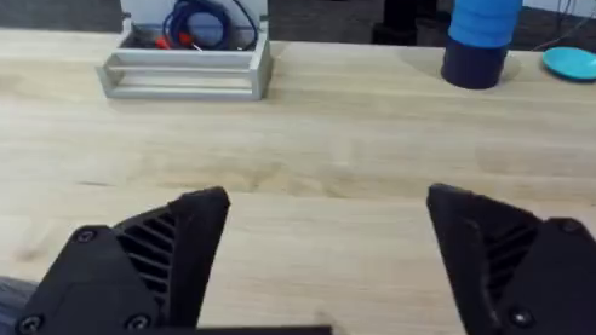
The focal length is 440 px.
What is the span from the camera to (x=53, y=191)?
16.44 inches

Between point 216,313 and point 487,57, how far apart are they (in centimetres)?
41.1

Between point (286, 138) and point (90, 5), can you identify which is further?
point (90, 5)

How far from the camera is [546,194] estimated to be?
0.398m

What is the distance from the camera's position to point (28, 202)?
40.8 centimetres

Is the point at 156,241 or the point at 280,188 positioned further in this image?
the point at 280,188

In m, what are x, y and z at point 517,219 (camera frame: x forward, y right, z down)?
(0.142, 0.072, 0.017)

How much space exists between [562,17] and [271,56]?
9.368 feet

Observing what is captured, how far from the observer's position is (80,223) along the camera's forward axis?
15.24 inches

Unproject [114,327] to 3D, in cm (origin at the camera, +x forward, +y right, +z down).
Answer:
(10.8, -4.3, 3.8)

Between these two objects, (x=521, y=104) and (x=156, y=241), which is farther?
(x=521, y=104)

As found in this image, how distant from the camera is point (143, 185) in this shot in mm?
420

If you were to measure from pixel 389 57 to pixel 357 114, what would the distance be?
15.0 centimetres

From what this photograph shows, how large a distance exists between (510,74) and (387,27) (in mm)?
966

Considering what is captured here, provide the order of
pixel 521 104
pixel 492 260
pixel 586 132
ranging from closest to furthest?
pixel 492 260 < pixel 586 132 < pixel 521 104

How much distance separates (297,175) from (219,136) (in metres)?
0.105

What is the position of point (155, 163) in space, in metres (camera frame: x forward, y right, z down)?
(0.444, -0.139, -0.004)

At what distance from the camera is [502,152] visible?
443 mm

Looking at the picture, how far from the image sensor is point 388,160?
1.441 feet

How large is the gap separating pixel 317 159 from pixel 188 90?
7.46 inches

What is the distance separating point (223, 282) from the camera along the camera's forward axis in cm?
33.8

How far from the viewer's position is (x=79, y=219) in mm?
391

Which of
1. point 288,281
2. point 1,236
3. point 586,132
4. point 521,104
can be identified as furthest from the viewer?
point 521,104
